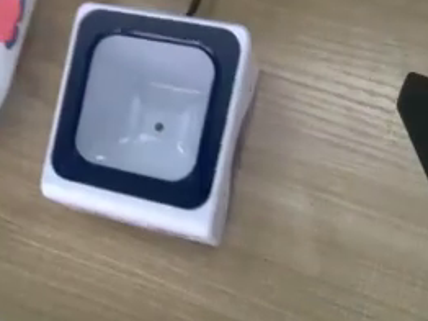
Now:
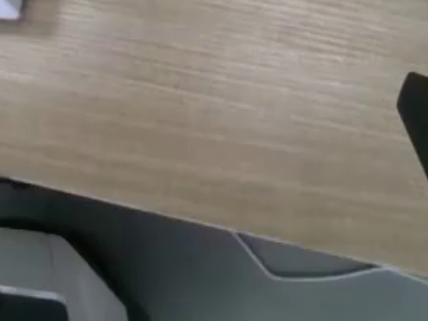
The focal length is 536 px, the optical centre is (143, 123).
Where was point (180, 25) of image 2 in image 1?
[389, 279]
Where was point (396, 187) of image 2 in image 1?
out of view
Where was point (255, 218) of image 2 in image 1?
out of view
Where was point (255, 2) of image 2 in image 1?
out of view
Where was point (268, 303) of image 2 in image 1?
out of view
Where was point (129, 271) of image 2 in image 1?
out of view
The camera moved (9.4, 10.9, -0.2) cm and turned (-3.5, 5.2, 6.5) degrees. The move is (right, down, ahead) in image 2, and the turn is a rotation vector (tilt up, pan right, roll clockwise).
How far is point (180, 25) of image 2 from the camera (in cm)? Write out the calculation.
Match in image 1: (389, 279)
Lens distortion: small
With the camera's turn undone = (389, 279) rotated by (3.5, -5.2, -6.5) degrees = (343, 215)
Parallax in y = 215 - 25 = 190 px
Pixels from centre = 215 - 123 = 92 px
Depth = (focal length * move down - pixels from centre * move ahead) / parallax = (536 * 10.9 - 92 * (-0.2)) / 190 = (5842.4 - (-18.4)) / 190 = 5860.8 / 190 = 30.8 cm
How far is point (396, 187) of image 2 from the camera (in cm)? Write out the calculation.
Match in image 1: out of view, so can't triangulate
Depth by eye ~ 28.2 cm
